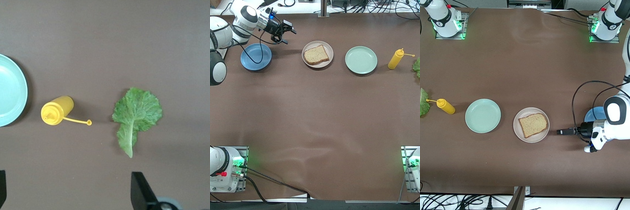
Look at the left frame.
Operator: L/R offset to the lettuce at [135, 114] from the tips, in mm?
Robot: 143 mm to the right.
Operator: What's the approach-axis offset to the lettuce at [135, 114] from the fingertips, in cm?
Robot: 37.0 cm.
